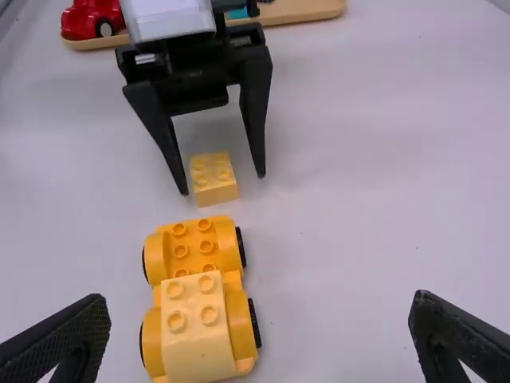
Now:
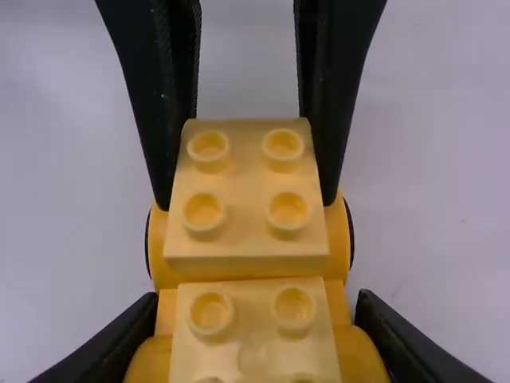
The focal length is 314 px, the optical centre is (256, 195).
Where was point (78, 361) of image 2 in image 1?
on the gripper
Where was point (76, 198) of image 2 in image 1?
[79, 253]
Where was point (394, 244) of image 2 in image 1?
[263, 252]
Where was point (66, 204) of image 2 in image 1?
[74, 258]
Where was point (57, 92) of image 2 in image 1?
[52, 182]
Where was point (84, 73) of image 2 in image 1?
[67, 164]
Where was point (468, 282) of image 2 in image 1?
[300, 266]
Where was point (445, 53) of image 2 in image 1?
[307, 117]
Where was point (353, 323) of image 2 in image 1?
on the gripper
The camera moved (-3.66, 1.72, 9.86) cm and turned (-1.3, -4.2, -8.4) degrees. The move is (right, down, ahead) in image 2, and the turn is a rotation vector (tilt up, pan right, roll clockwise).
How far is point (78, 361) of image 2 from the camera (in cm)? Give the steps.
Match in image 1: it moves with the camera, so can't triangulate
Depth by eye ≈ 5.7 cm
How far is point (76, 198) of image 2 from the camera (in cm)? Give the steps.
Match in image 1: (79, 253)
Lens distortion: small
Corrected for the turn = (79, 253) rotated by (1.3, 4.2, 8.4) degrees = (103, 220)
Shift in x = 103 − 76 = 27 px
Pixels from centre = 103 − 256 = -153 px
Depth = (focal length × move right − pixels from centre × move ahead) ÷ shift = (314 × (-3.66) − (-153) × 9.86) ÷ 27 = (-1149.24 − (-1508.58)) ÷ 27 = 359.34 ÷ 27 = 13.3 cm
